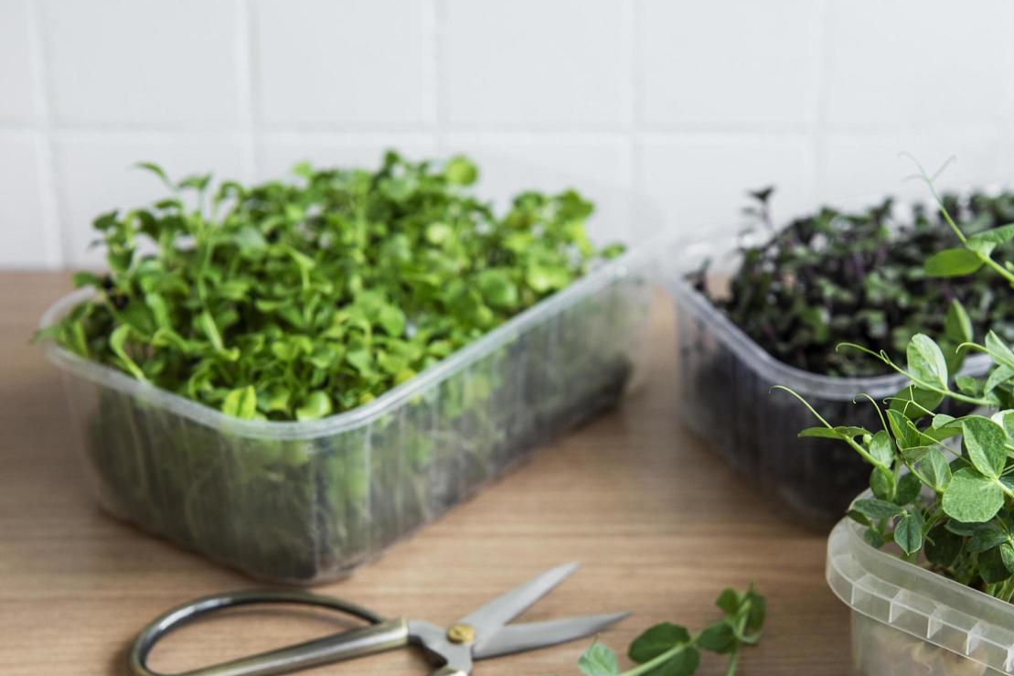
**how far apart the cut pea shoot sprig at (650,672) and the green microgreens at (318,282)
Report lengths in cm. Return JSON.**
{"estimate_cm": 14.9}

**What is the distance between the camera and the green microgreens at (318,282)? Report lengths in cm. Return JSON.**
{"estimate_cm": 54.7}

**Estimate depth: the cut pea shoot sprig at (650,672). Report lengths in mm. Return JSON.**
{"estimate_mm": 495}

